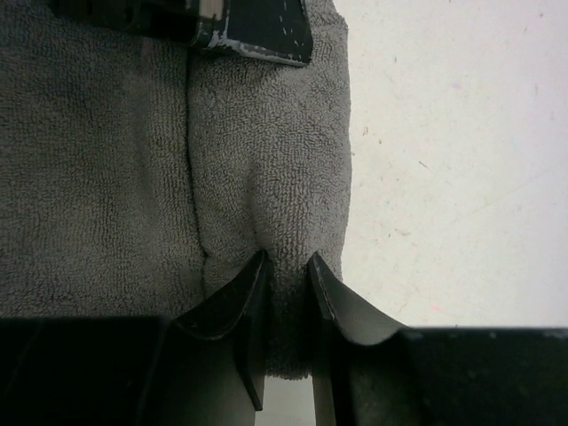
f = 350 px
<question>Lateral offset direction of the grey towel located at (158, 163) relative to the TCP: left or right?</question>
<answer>Left</answer>
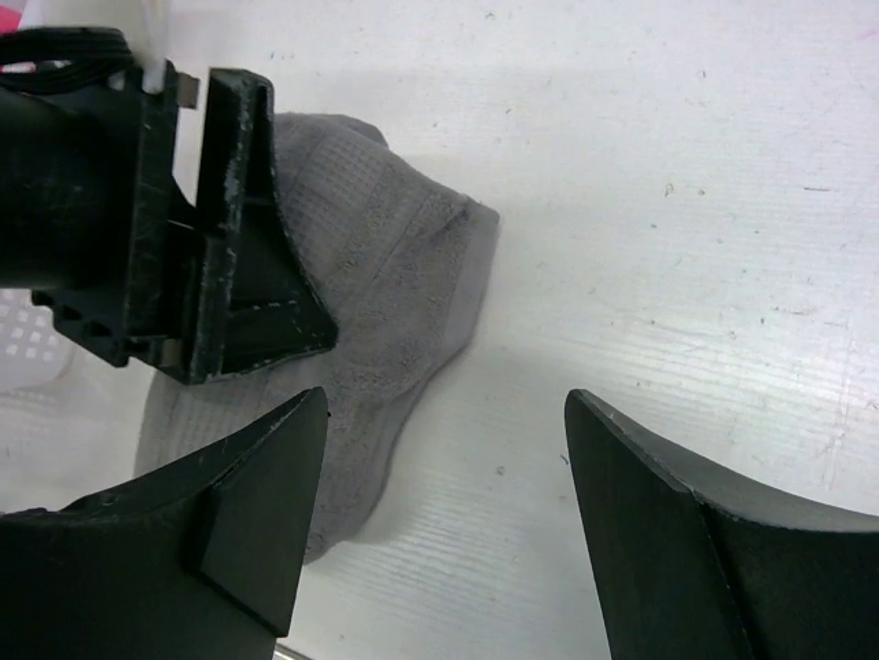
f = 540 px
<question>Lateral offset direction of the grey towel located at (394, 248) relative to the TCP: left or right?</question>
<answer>Left</answer>
